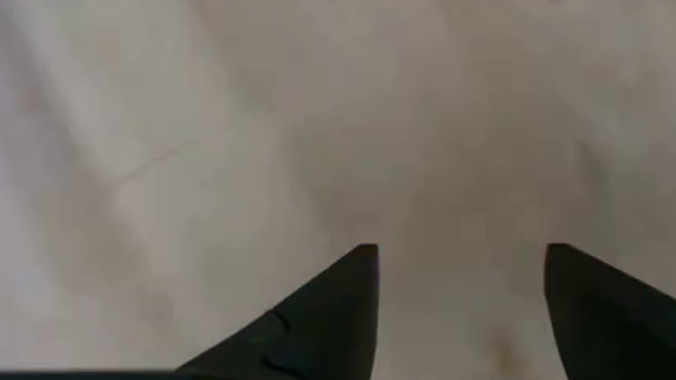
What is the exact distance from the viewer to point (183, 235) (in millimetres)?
140

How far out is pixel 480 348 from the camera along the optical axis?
12.0cm

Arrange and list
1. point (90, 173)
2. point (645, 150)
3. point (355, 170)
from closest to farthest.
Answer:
point (645, 150)
point (355, 170)
point (90, 173)

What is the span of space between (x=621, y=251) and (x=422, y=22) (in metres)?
0.066

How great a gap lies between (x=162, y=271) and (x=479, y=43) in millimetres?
98

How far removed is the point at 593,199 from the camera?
0.349 ft

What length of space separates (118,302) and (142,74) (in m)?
0.061

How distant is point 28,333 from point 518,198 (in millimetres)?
141

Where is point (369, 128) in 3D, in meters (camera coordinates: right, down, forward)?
(0.008, -0.014, 0.119)

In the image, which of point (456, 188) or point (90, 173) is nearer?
point (456, 188)

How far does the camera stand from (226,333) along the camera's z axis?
14.2 cm

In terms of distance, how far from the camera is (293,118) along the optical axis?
0.124 metres

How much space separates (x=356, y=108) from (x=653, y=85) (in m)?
0.063

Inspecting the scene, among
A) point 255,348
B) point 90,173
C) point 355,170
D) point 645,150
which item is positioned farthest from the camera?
point 90,173

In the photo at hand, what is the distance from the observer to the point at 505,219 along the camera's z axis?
4.45 inches

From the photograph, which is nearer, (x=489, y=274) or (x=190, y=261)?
(x=489, y=274)

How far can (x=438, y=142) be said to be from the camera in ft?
0.376

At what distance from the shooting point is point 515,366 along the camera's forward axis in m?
0.119

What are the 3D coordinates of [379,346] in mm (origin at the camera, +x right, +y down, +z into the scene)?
(11, 38, 128)

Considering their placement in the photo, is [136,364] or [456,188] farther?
[136,364]

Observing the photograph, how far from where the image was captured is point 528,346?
0.117 m

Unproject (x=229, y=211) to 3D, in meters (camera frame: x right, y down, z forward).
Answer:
(-0.026, 0.005, 0.134)
